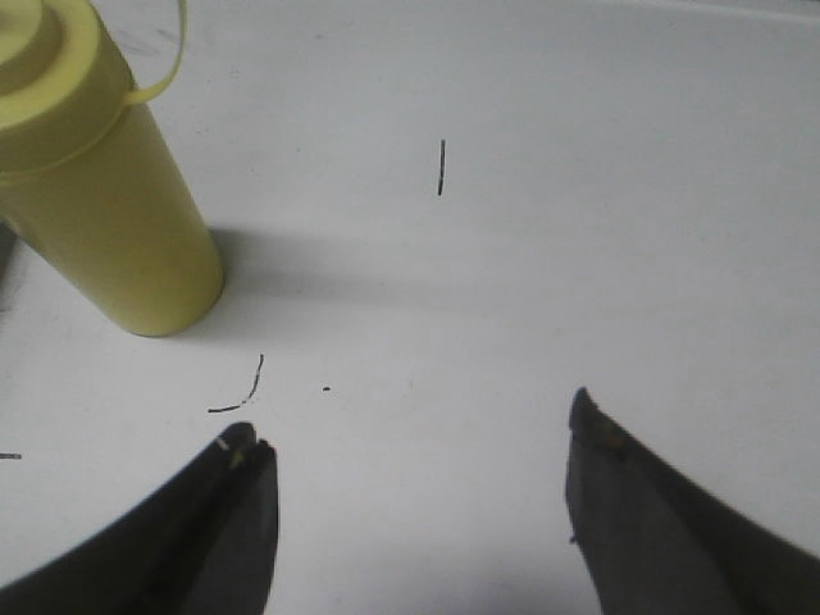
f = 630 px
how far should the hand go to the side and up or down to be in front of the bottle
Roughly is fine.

11 cm left; 3 cm up.

